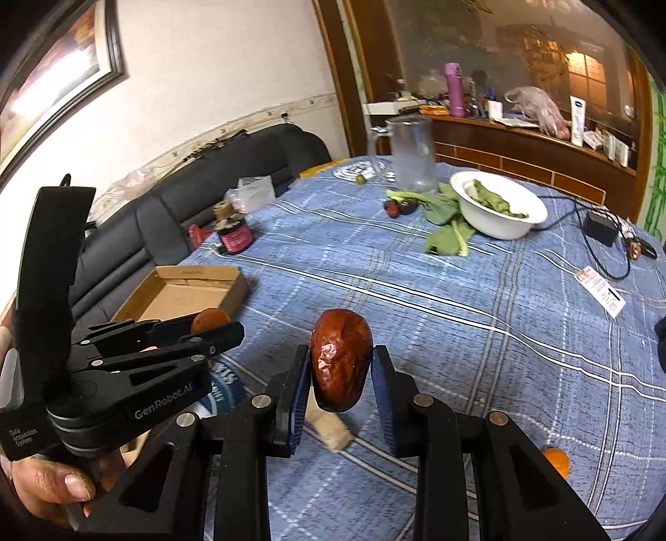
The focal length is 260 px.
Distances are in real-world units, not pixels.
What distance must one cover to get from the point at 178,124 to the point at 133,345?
4.605 feet

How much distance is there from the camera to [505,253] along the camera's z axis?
0.278m

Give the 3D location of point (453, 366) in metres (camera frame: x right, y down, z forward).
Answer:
(0.098, 0.069, 0.198)

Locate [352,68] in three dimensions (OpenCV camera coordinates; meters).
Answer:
(0.076, -1.265, 1.083)

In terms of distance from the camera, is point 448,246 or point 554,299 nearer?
point 554,299

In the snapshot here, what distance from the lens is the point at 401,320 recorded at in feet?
0.809

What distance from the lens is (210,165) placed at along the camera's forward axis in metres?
1.026

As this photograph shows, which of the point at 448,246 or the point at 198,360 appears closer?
the point at 198,360

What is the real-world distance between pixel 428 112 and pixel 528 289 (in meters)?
0.909

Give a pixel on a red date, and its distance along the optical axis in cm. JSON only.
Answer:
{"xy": [341, 360], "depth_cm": 10.3}

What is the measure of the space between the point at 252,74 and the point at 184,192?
0.815 metres

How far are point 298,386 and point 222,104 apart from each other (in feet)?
5.061

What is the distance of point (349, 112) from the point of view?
4.085ft

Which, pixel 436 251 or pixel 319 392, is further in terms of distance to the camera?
pixel 436 251

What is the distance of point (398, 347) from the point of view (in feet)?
0.738

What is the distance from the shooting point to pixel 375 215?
0.411 meters

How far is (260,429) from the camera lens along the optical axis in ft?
0.212

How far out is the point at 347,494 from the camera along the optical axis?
139 millimetres
